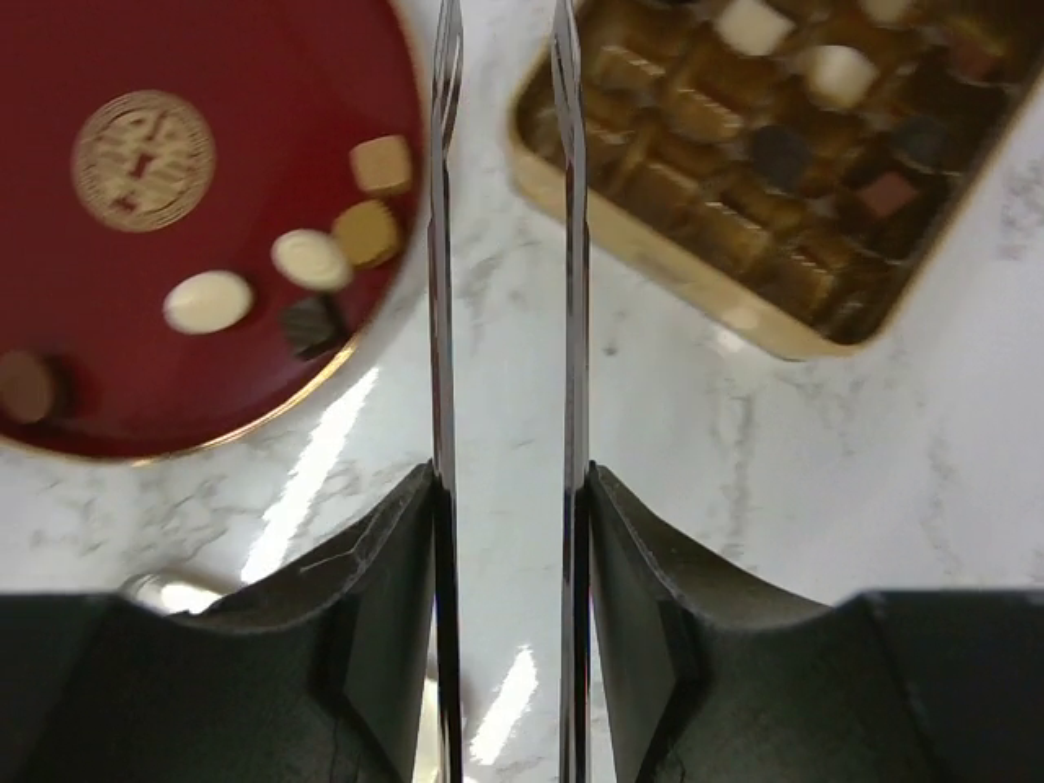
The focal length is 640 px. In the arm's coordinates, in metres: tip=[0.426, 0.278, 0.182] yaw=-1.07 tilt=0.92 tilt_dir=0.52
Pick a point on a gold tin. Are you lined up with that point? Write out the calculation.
Gold tin: at (803, 260)
Going straight down, the gripper lands at: (522, 453)
Offset right in the image ≈ 0.136 m
Offset up in the image ≈ 0.092 m
Image right, in the arm's axes = (cos(yaw), sin(yaw)) = (cos(-1.07), sin(-1.07)) = (0.480, -0.877)
Image up, in the arm's axes = (-sin(yaw), cos(yaw)) = (0.877, 0.480)
Move = offset right · image right + offset up · image up = 0.136 · (0.480, -0.877) + 0.092 · (0.877, 0.480) = (0.146, -0.075) m
New position = tip + move = (0.426, 0.278) + (0.146, -0.075) = (0.572, 0.203) m
Distance to move = √(0.146² + (-0.075)²) = 0.164 m
Lined up (within 0.02 m)? 0.164 ≥ 0.02, so no
